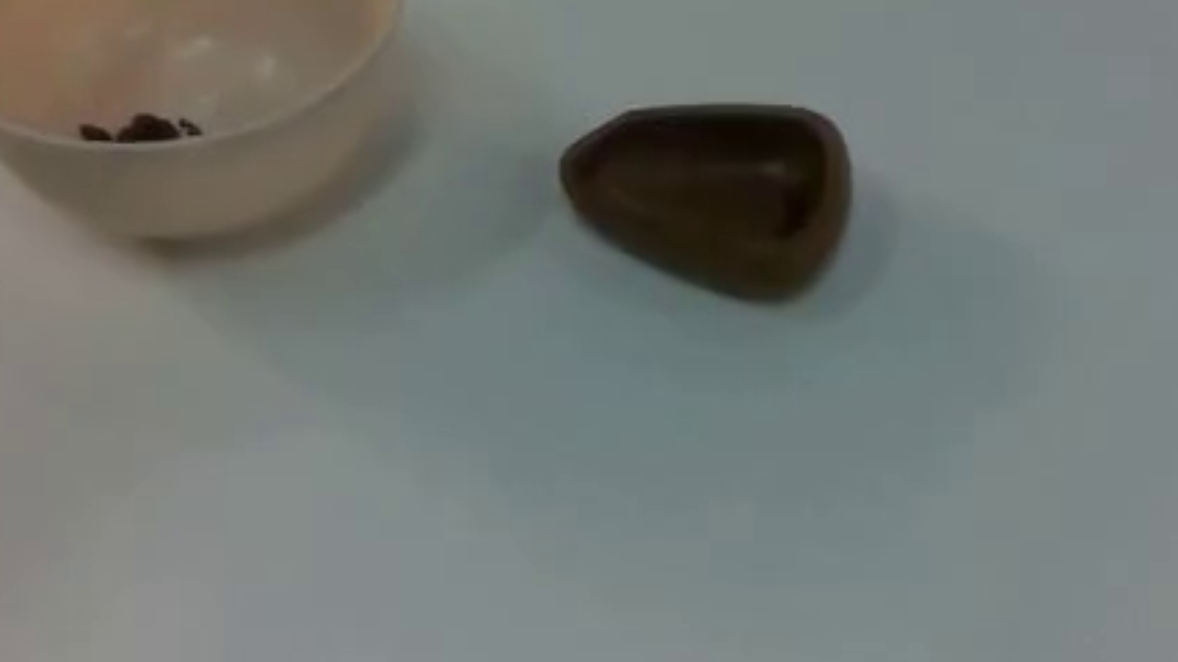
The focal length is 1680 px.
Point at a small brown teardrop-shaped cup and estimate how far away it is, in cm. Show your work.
Pixel: (721, 194)
Opposite edges: (572, 202), (848, 202)
Apparent size = 848 − 572 = 276 px
True size ≈ 8.8 cm
Distance from the camera = focal length × true size / apparent size = 1680 × 8.8 / 276 = 53.6 cm
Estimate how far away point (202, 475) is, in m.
0.485
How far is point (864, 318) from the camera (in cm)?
52.9
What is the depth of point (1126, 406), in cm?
50.7
